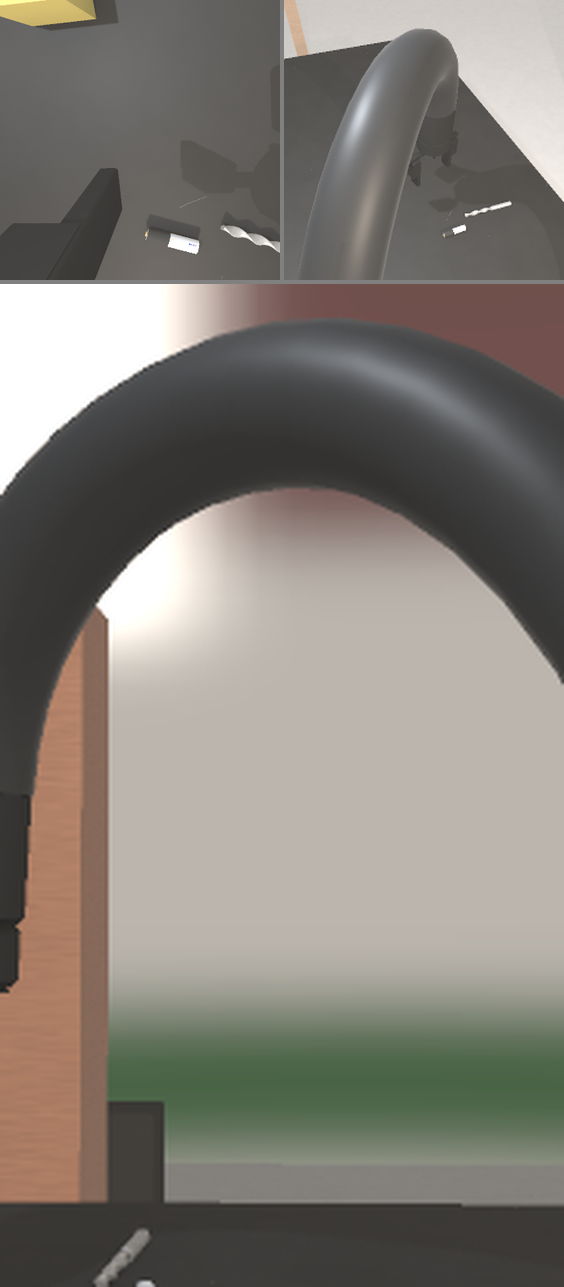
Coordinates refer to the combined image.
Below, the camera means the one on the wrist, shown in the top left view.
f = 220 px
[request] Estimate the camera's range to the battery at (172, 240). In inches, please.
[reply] From where the picture was taken, the battery at (172, 240) is about 7 inches away.
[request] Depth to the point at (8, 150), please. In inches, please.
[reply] The point at (8, 150) is at a depth of 7 inches.
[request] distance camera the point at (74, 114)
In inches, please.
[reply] The range from the camera to the point at (74, 114) is 7 inches.
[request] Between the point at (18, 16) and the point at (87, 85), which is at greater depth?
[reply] Of the point at (18, 16) and the point at (87, 85), the one farther from the camera is the point at (87, 85).
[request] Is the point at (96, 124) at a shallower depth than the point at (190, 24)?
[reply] no
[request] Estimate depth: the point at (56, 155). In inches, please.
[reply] In camera coordinates, the point at (56, 155) has a depth of 7 inches.
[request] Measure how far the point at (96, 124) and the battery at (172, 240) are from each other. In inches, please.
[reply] The distance separating the point at (96, 124) and the battery at (172, 240) is roughly 4 inches.
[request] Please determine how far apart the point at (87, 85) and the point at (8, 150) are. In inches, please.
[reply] The distance from the point at (87, 85) to the point at (8, 150) is 3 inches.
